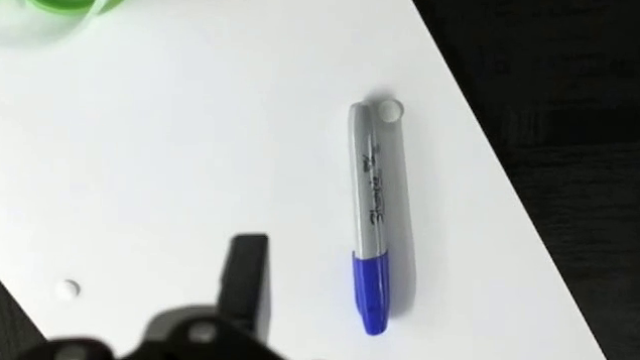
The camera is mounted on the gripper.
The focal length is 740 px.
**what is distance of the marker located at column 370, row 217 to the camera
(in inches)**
15.9in

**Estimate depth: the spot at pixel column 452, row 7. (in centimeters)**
95.4cm

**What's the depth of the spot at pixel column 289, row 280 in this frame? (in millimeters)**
440mm

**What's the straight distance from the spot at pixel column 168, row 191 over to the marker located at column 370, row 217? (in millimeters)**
118mm

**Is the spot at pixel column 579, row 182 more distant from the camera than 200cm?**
nope

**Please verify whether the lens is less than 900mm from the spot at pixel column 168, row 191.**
yep

